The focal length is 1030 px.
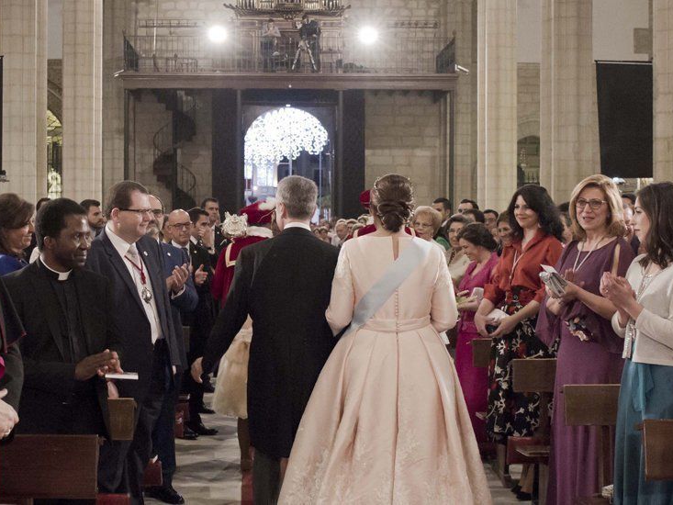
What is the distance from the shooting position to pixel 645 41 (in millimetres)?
22336

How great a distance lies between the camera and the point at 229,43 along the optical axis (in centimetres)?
2562

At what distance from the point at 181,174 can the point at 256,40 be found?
3781mm

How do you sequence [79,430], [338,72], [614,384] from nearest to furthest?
1. [79,430]
2. [614,384]
3. [338,72]

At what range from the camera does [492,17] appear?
18289 millimetres

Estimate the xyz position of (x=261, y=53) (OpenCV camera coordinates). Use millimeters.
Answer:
(-1832, -4837, 24995)

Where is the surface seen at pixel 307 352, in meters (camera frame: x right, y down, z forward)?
(-0.13, 0.45, 4.64)

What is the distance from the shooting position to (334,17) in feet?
78.3

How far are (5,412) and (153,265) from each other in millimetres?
2421

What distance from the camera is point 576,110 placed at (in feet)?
48.9

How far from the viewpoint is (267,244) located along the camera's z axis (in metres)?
4.70

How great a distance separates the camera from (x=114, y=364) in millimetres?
3864

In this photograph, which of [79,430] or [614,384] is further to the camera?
[614,384]

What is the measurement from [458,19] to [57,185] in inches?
427

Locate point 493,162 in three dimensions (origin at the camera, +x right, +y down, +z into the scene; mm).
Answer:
(2758, -1573, 18148)

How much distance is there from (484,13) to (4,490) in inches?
656

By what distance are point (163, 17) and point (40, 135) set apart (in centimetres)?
920

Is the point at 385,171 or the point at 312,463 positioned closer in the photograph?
the point at 312,463

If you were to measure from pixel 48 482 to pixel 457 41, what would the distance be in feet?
75.0

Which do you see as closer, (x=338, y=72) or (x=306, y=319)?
(x=306, y=319)

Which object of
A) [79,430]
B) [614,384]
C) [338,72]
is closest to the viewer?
[79,430]

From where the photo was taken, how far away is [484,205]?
1830 cm

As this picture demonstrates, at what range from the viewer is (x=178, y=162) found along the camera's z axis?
83.2ft
